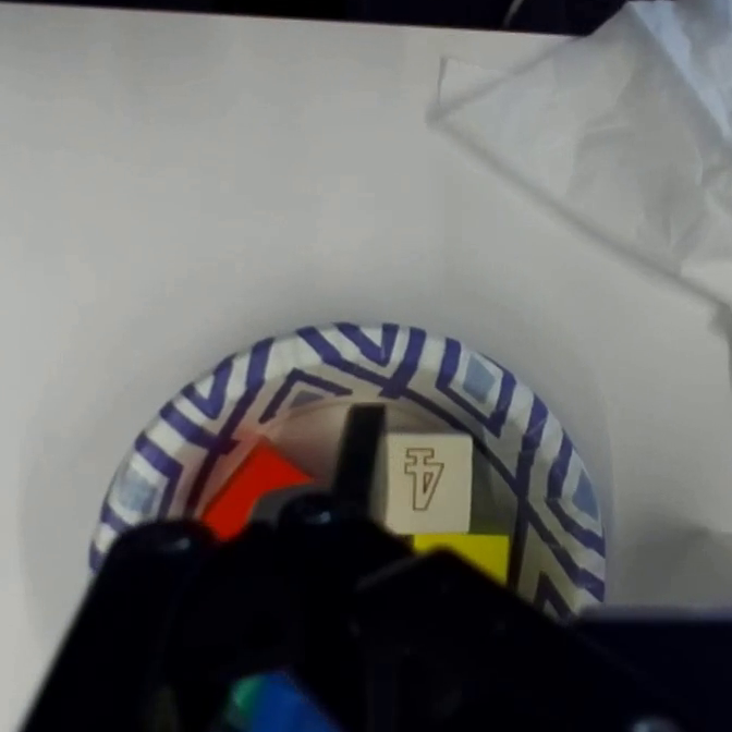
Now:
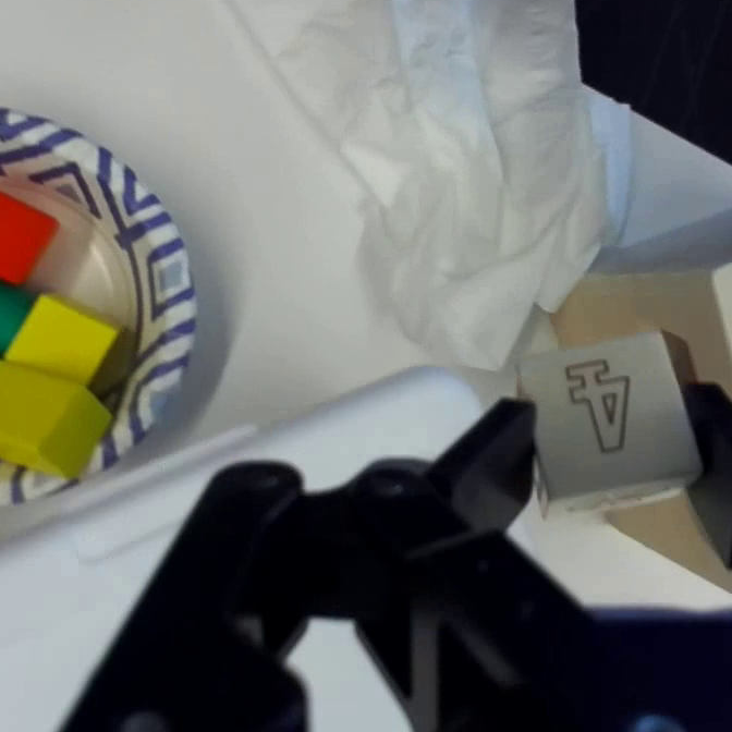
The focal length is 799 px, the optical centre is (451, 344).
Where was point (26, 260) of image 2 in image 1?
hidden
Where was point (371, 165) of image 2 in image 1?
[720, 274]
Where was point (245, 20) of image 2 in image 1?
[511, 172]
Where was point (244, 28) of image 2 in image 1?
[511, 182]
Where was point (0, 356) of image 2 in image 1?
hidden
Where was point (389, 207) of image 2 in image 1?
out of view
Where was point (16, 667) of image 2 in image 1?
out of view
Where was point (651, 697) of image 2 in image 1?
on the gripper
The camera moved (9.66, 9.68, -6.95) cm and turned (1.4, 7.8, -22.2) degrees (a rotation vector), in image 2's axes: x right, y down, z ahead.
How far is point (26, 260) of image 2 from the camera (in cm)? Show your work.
Same point in image 1: hidden, so can't triangulate
Depth ~ 32.3 cm
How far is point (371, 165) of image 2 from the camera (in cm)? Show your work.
Same point in image 1: (720, 274)
Lens distortion: small
Corrected for the turn = (720, 274) rotated by (-1.4, -7.8, 22.2) degrees = (608, 378)
Shift in x = 608 - 371 = 237 px
Pixels from centre = 608 - 451 = 157 px
Depth = (focal length * move right - pixels from centre * move ahead) / shift = (799 * 9.66 - 157 * (-6.95)) / 237 = (7718.34 - (-1091.15)) / 237 = 8809.49 / 237 = 37.2 cm
